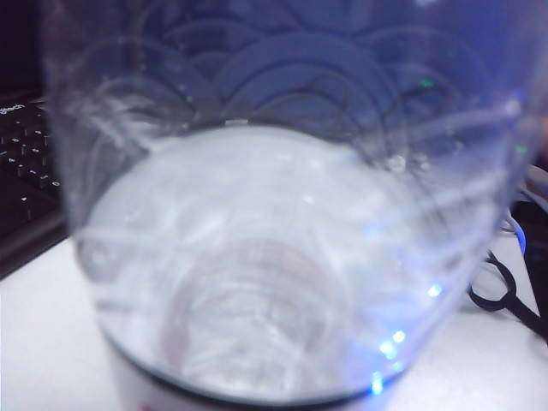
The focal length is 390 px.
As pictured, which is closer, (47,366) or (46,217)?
(47,366)

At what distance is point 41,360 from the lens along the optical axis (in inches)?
6.48

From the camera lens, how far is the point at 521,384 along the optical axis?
195mm

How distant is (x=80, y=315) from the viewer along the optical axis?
185mm

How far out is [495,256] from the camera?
0.903 feet

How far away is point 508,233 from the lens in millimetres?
306

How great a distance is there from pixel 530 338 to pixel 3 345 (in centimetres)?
26.8

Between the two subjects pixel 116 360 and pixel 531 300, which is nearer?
pixel 116 360

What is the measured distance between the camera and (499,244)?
291 millimetres

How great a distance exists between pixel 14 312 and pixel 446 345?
217 millimetres

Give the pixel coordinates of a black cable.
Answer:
[496,287]

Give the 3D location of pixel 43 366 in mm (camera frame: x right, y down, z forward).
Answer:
(-99, 67, 162)

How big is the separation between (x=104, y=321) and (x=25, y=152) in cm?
13.9

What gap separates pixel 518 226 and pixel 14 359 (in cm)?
33.2

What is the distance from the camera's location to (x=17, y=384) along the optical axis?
155 millimetres

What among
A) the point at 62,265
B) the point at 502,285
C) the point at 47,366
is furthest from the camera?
the point at 502,285

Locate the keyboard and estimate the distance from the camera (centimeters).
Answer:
(21, 180), 23.2 centimeters

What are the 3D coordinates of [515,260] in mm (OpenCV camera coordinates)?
(166, 39, 278)

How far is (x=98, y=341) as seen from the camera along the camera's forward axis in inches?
6.93
